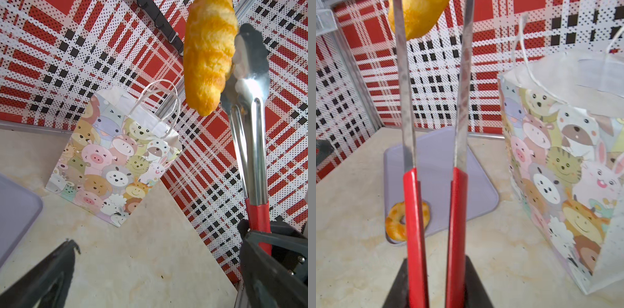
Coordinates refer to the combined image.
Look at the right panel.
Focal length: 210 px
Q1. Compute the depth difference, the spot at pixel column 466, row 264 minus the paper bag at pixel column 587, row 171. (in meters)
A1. -0.174 meters

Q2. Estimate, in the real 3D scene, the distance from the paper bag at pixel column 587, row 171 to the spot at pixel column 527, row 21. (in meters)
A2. 0.405 meters

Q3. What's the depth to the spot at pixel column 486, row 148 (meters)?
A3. 0.647 meters

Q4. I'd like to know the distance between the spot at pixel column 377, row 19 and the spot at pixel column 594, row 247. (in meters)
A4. 0.755 meters

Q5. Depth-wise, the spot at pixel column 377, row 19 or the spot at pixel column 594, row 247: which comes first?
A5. the spot at pixel column 594, row 247

